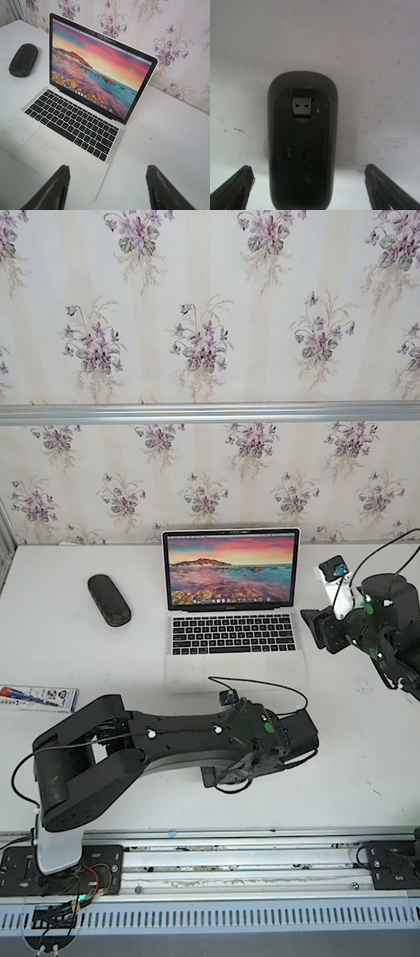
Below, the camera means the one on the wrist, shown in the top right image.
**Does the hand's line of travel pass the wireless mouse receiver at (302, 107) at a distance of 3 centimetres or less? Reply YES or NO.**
NO.

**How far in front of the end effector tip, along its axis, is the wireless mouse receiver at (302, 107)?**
Roughly 11 millimetres.

